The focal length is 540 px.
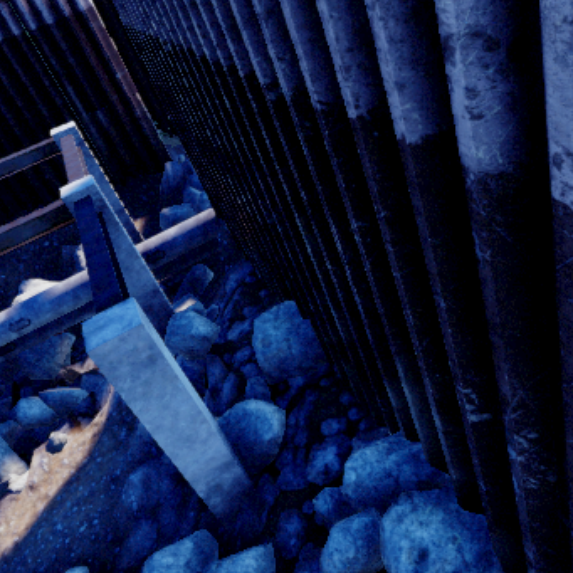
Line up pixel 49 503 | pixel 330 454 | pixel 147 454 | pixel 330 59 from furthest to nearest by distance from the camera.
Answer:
pixel 49 503 → pixel 147 454 → pixel 330 454 → pixel 330 59

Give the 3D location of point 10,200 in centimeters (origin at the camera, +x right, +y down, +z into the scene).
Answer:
(-890, -284, 1871)

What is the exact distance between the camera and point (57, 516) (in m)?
10.1

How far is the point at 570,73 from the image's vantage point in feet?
4.66

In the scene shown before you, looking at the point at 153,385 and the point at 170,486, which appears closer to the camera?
the point at 153,385

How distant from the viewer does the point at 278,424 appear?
24.9 ft

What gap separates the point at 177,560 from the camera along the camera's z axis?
7415 mm

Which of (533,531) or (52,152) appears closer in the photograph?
(533,531)

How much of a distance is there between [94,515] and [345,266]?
23.9 feet

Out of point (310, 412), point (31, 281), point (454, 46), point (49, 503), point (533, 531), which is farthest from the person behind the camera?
point (31, 281)

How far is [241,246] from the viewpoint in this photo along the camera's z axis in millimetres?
11482

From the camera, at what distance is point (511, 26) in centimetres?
169

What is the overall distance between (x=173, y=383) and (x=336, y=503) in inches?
94.5

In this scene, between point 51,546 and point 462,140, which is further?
point 51,546

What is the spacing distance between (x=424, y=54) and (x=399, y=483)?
4.65 meters

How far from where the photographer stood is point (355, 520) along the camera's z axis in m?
5.73

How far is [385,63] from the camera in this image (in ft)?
7.60

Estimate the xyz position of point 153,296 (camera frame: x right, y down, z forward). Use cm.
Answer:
(-262, 19, 1129)

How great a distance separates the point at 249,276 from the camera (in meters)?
11.1

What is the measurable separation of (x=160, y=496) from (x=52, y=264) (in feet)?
37.9

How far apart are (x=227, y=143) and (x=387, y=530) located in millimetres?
4775

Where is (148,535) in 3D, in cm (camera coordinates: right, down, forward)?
(-208, 386, 877)

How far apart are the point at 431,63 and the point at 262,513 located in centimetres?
656
